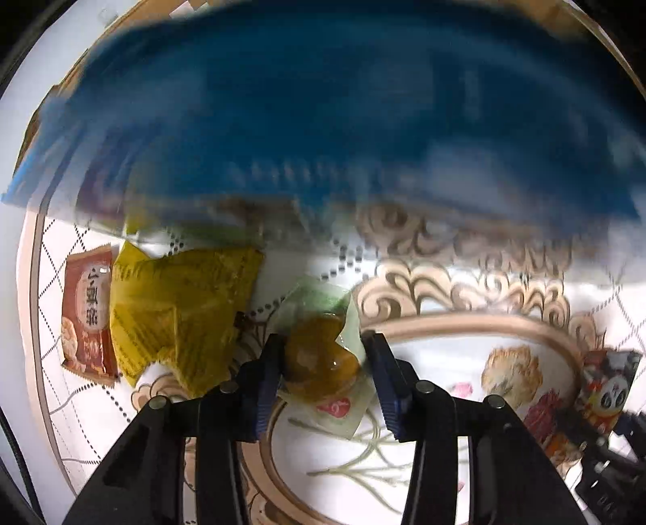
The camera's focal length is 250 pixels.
Operator: What distance is there between the spot at (x=437, y=436) and the spot at (x=507, y=356)?
a. 10 centimeters b. 5 centimeters
Robot: a.
Operator: What distance is there between the spot at (x=155, y=242) and the spot at (x=249, y=299)?
a. 40 centimeters b. 8 centimeters c. 23 centimeters d. 13 centimeters
Robot: b.
Operator: What distance is there between the spot at (x=170, y=252) and the spot at (x=401, y=329)?
a. 4 centimeters b. 14 centimeters c. 25 centimeters d. 8 centimeters
Robot: b.
Operator: How much distance separates the camera from the spot at (x=249, y=299)?
a. 52 centimeters b. 26 centimeters c. 13 centimeters d. 105 centimeters
Robot: c.
Operator: Along the viewing direction, how far away is the spot at (x=401, y=329)?
a. 12 centimeters b. 1 centimeter c. 3 centimeters d. 6 centimeters
Robot: a.
Operator: Note to self: check how much farther the spot at (x=155, y=242) is from the camera than the spot at (x=437, y=436).
a. 16 centimeters b. 8 centimeters
Robot: b.
